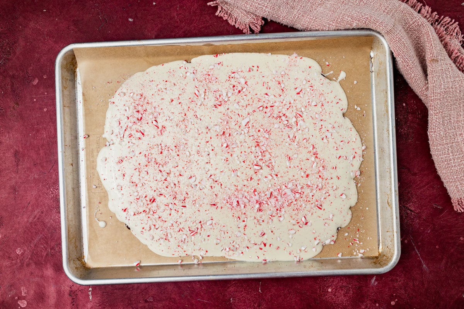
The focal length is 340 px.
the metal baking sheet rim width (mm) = 454
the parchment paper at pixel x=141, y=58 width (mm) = 396
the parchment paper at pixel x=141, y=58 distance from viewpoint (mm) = 473
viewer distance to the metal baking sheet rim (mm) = 471
